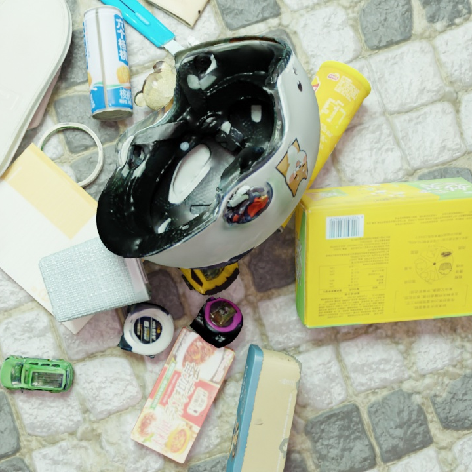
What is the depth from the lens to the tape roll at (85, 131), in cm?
77.6
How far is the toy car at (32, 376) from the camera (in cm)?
75.0
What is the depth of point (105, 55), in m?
0.737
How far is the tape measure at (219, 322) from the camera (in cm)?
74.3
